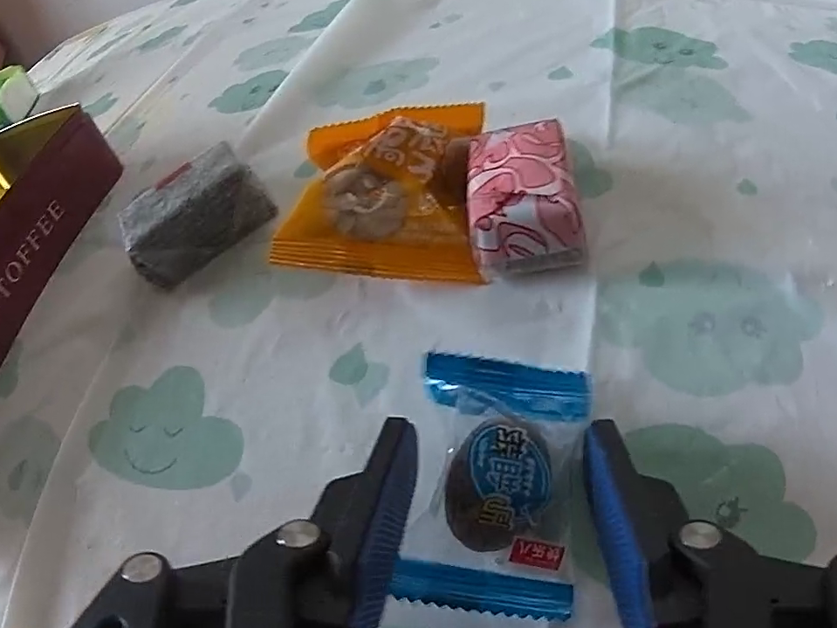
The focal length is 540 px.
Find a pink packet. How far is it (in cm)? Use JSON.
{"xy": [524, 204], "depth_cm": 15.0}
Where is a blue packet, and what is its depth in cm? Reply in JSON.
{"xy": [490, 543], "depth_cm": 10.3}
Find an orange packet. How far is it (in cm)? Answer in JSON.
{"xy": [383, 212], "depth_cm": 16.2}
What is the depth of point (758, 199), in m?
0.172
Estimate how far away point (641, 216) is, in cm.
17.4
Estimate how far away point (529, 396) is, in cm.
12.5
